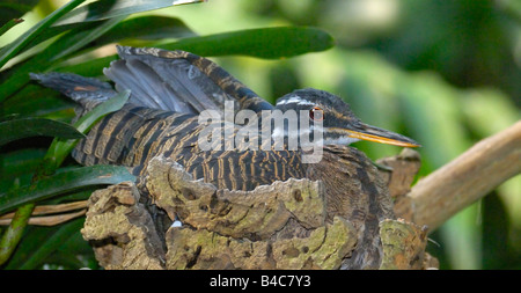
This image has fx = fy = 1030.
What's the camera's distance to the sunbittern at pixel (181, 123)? 0.754 m
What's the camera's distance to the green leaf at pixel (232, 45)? 0.807 m
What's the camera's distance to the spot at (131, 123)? 0.768 m
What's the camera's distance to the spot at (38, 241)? 0.783 m
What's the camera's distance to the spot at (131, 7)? 0.707 m
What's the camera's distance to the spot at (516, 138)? 0.891 m
